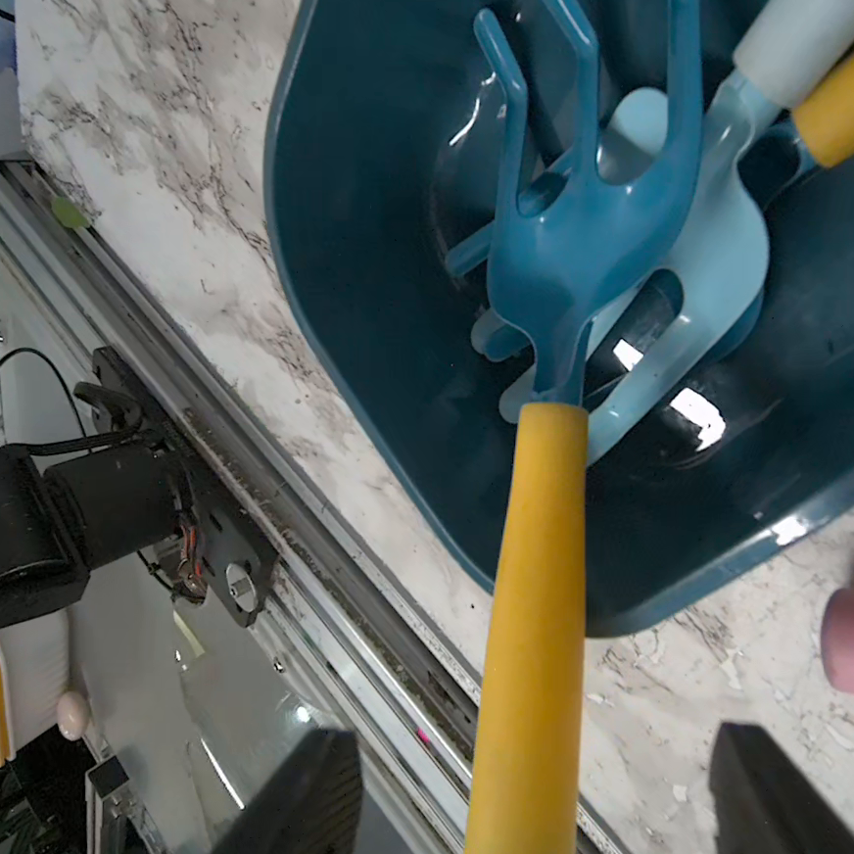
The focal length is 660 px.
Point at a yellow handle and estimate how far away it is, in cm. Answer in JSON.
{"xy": [520, 831], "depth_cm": 13.1}
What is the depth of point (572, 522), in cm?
15.0
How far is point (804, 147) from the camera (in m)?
0.153
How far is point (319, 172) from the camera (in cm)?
18.8
